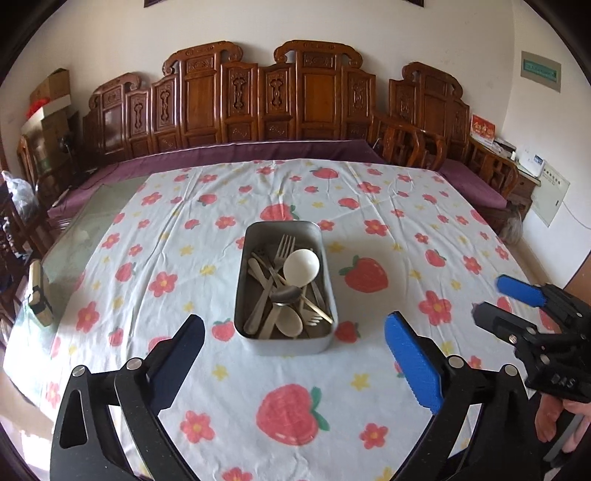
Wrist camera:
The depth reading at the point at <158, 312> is 30.5 cm.
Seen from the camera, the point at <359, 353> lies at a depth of 27.5 cm.
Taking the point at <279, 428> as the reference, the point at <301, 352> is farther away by 5.9 cm.
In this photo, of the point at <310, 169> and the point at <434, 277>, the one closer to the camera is the point at <434, 277>.
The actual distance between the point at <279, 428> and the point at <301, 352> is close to 10.1 cm.
